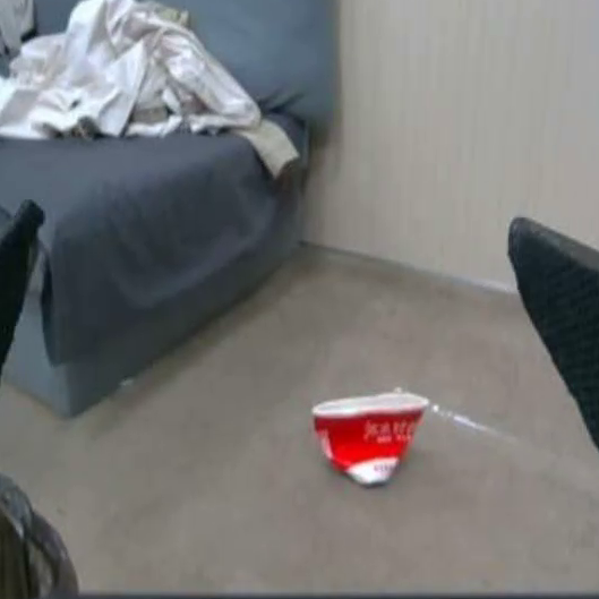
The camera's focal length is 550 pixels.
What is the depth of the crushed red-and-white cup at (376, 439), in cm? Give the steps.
Real size ~ 12.6 cm
Edges: (321, 447), (413, 434)
Apparent size = sqrt((413 - 321)**2 + (447 - 434)**2) = 93 px
Depth = focal length * real size / apparent size = 550 * 12.6 / 93 = 74.5 cm
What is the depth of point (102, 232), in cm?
82.2
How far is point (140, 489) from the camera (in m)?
0.76
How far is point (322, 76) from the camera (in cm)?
121.0
